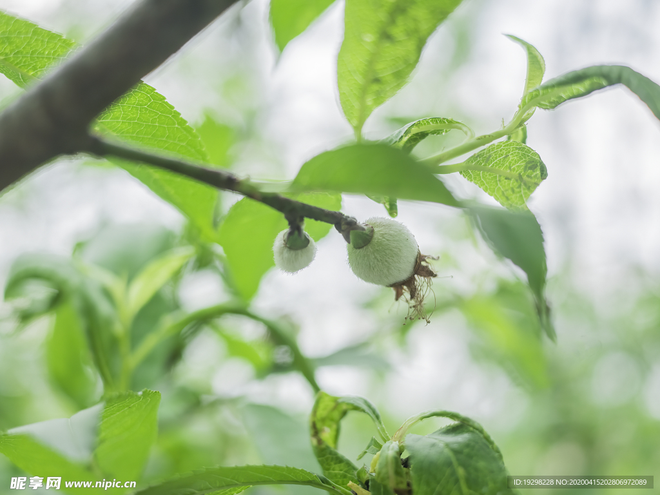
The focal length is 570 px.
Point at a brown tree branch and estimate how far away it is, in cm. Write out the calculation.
Location: (227, 185)
Opposite edges: (89, 140), (362, 229)
Apparent size = sqrt((362 - 89)**2 + (229 - 140)**2) = 287 px
Physical size ~ 4.7 cm
Depth = focal length * physical size / apparent size = 570 * 4.7 / 287 = 9.3 cm
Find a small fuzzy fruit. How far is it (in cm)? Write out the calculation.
Location: (385, 253)
Opposite edges: (354, 273), (412, 235)
Apparent size = sqrt((412 - 354)**2 + (273 - 235)**2) = 69 px
Physical size ~ 1.4 cm
Depth = focal length * physical size / apparent size = 570 * 1.4 / 69 = 11.6 cm
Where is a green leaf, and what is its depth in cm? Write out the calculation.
Location: (372, 174)
Opposite edges: (303, 166), (444, 185)
Apparent size = sqrt((444 - 303)**2 + (185 - 166)**2) = 142 px
Physical size ~ 2.2 cm
Depth = focal length * physical size / apparent size = 570 * 2.2 / 142 = 8.8 cm
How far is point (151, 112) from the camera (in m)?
0.131
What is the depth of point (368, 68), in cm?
12.3
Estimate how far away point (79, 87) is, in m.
0.080
